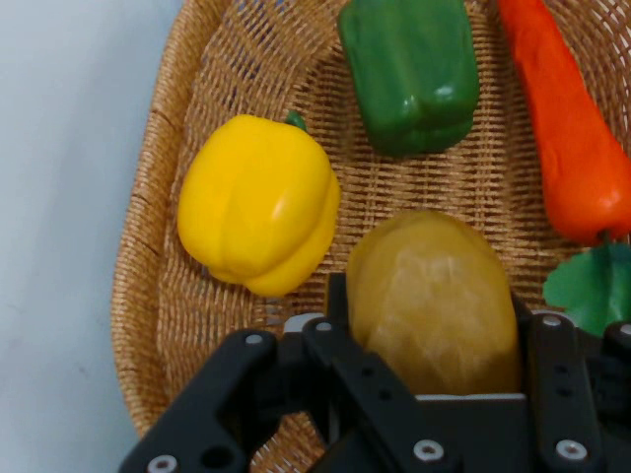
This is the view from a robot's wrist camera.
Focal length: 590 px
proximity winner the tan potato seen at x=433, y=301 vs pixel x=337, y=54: The tan potato seen at x=433, y=301
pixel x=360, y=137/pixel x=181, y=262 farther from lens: Pixel x=360, y=137
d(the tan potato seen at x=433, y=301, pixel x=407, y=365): 1.7 centimeters
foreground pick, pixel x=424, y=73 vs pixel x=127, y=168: Pixel x=424, y=73
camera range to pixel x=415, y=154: 31.1 centimeters
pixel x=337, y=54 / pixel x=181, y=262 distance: 15.7 centimeters
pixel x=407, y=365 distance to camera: 14.4 centimeters
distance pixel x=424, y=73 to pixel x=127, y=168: 19.2 centimeters
